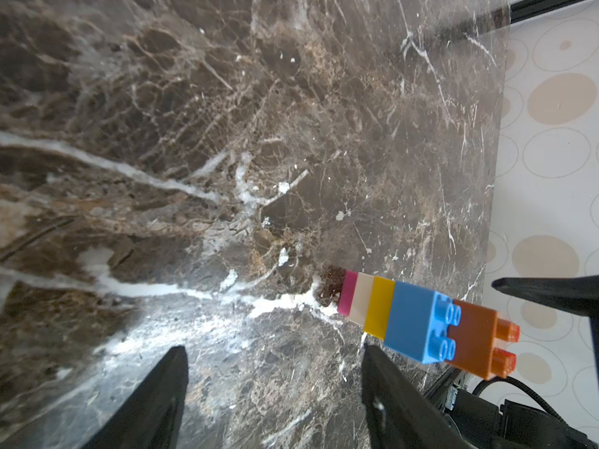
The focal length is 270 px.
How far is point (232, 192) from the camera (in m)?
0.135
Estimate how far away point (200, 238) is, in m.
0.125
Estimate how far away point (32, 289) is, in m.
0.086
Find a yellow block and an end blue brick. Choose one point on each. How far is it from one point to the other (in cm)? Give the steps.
Yellow block: at (379, 305), depth ≈ 15.3 cm
End blue brick: at (424, 312), depth ≈ 12.8 cm
Difference in the image plane ≈ 1.3 cm
Depth difference = 15.3 - 12.8 = 2.5 cm
Distance = sqrt(difference in the image plane^2 + depth difference^2) = sqrt(1.3^2 + 2.5^2) = 2.8 cm
